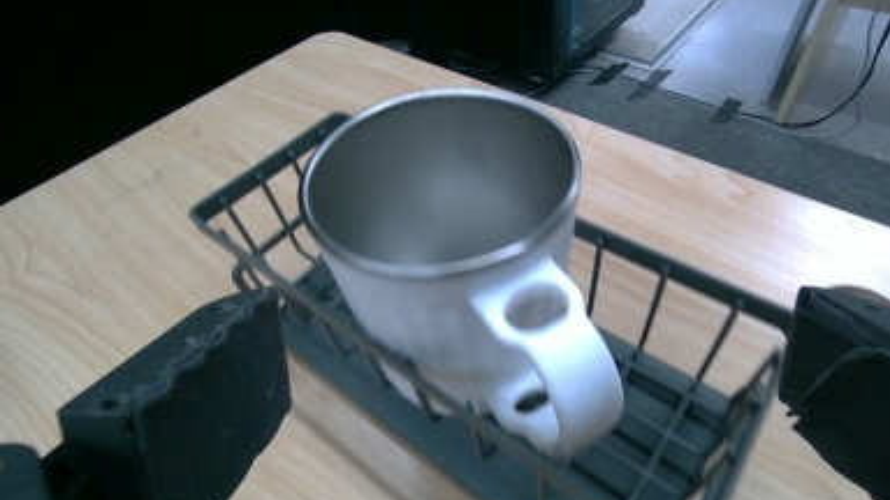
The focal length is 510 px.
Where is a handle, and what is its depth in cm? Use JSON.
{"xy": [557, 403], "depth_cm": 12.9}
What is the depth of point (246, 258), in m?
0.203
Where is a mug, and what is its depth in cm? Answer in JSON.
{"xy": [441, 179], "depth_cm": 20.1}
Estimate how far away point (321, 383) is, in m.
0.275
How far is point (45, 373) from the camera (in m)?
0.292
